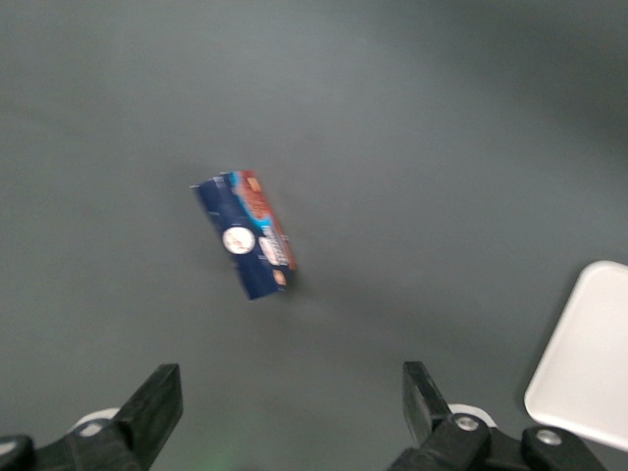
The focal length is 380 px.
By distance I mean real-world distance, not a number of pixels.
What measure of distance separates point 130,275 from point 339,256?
0.287 metres

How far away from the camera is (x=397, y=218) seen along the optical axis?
0.506 metres

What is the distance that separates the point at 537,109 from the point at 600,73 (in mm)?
90

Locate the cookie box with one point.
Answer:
(246,233)

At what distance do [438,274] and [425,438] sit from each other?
43.8 cm

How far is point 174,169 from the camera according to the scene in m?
0.476

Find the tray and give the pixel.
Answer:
(589, 353)

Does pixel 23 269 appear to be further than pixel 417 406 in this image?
Yes

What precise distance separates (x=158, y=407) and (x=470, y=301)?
1.610 ft

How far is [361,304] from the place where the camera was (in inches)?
20.94

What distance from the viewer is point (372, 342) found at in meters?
0.542

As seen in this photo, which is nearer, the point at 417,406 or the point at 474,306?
the point at 417,406

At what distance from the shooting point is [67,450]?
0.098m

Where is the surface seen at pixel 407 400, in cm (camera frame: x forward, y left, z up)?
(14.0, -3.4, -5.9)

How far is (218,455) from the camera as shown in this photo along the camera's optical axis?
589 millimetres

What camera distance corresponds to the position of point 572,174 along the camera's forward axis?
502mm

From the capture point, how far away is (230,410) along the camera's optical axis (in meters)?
0.567

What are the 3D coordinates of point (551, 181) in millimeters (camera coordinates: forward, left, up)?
(503, -313, 79)
